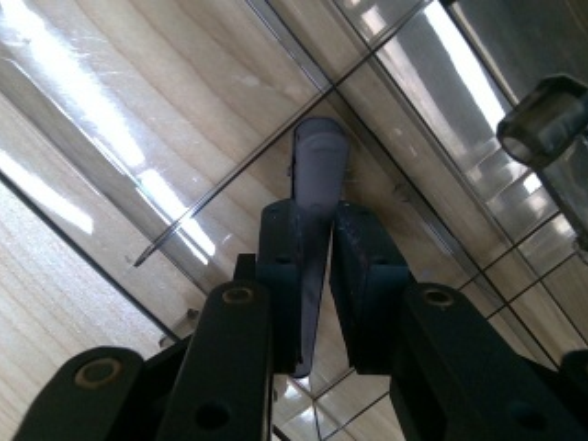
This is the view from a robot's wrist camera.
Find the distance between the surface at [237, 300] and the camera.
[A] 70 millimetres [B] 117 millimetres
[A]
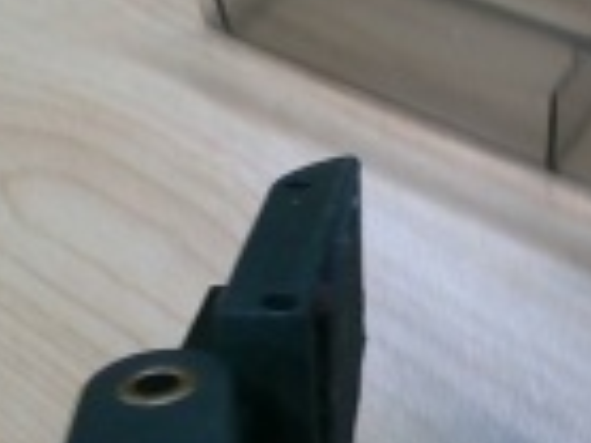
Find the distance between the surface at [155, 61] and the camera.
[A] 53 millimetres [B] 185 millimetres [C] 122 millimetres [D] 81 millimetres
[B]
